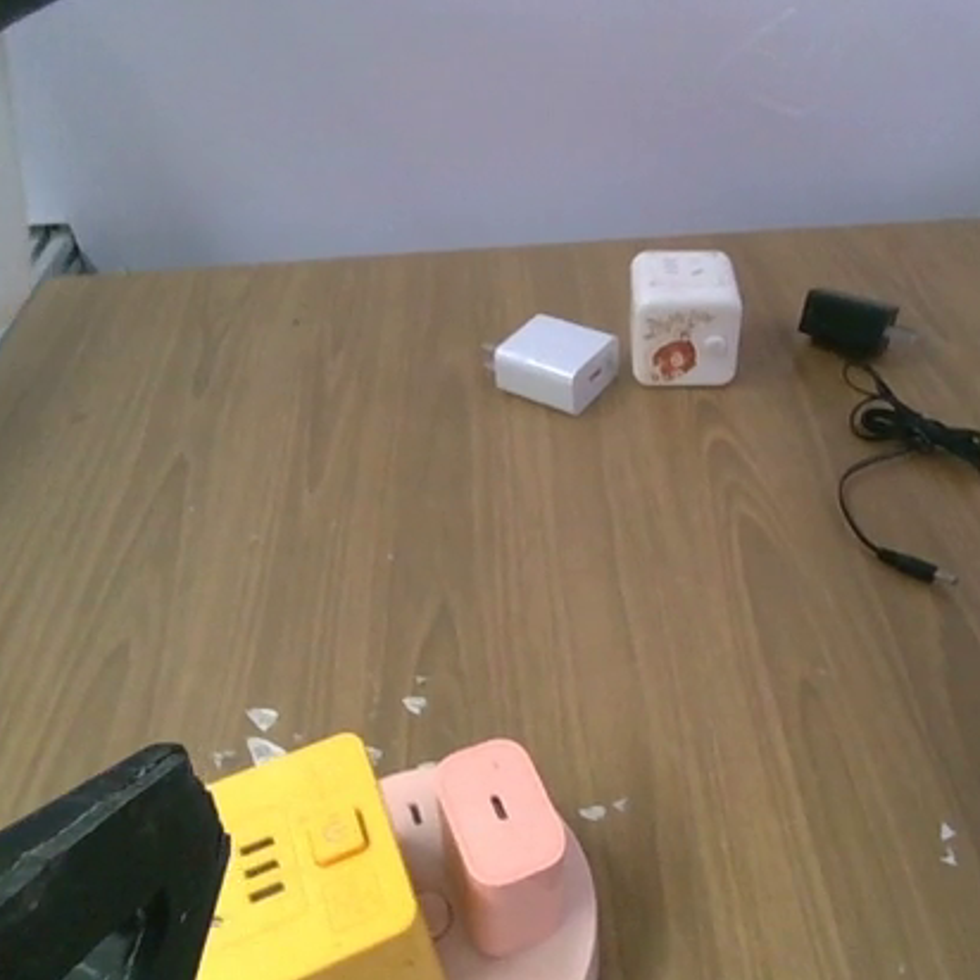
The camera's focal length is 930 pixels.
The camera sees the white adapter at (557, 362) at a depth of 49.5 centimeters.
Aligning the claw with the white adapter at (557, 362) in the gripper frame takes 2.6 centimeters left and 9.4 centimeters down.
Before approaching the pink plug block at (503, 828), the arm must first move 2.8 centimeters left and 12.4 centimeters down.
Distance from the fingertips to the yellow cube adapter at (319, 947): 15.1 centimeters.
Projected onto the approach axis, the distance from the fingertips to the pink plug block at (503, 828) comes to 11.0 centimeters.
